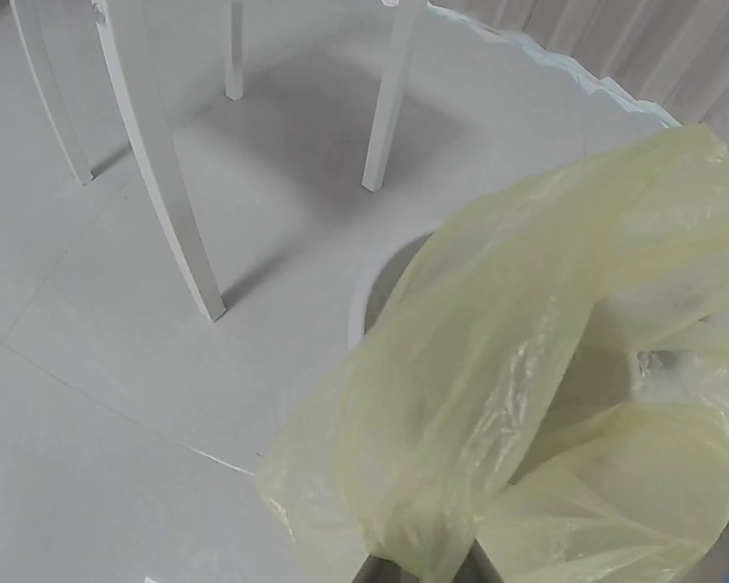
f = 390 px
Give me the depth of the spot at pixel (57, 319). Use centimetres.
Answer:
Estimated at 46.0 centimeters.
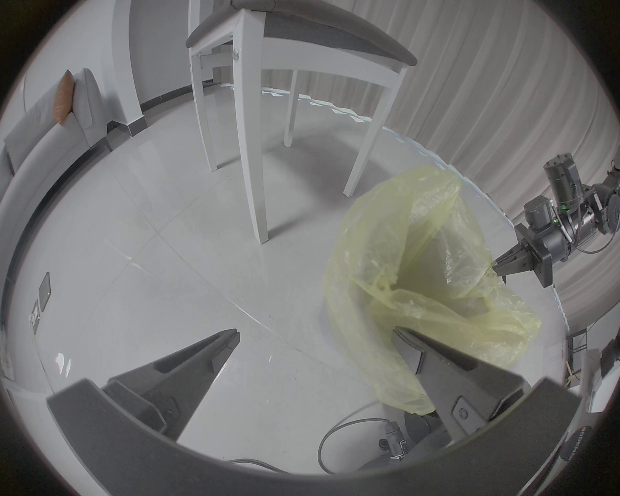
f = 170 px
Give me the depth of the spot at pixel (407, 346). Use centimetres.
Answer:
Estimated at 7.6 centimeters.
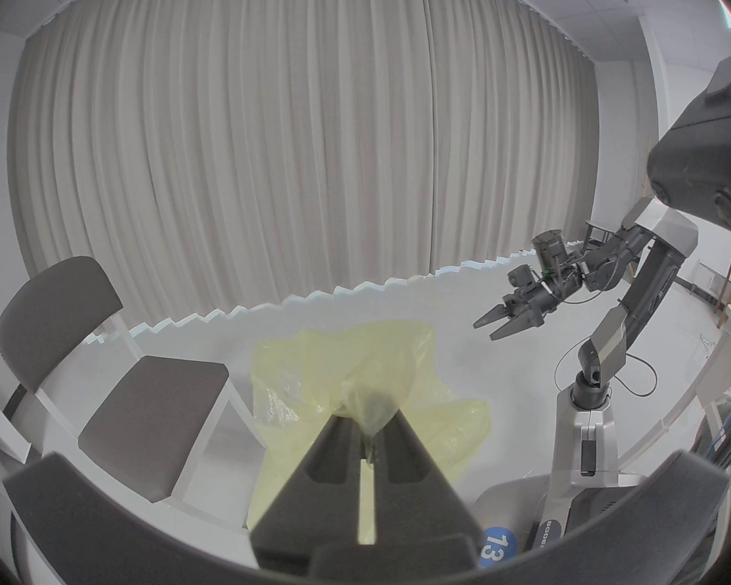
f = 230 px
Give me the depth of the spot at pixel (372, 257). Use centimetres.
Answer:
Estimated at 167.8 centimeters.
